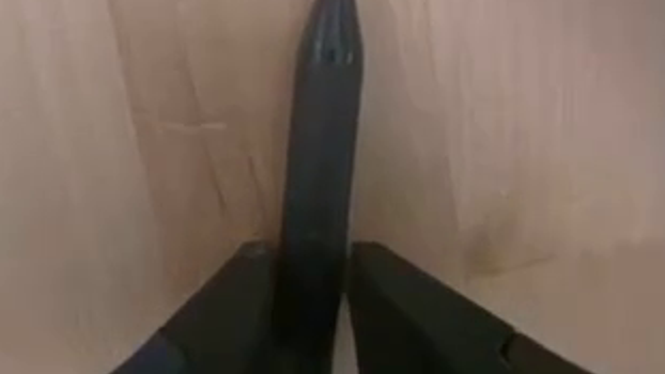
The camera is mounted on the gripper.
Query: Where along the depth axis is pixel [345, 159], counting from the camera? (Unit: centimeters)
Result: About 9.7 centimeters
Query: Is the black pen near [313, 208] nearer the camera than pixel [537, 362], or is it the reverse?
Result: Pixel [537, 362]
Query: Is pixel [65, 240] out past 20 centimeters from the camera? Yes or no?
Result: No
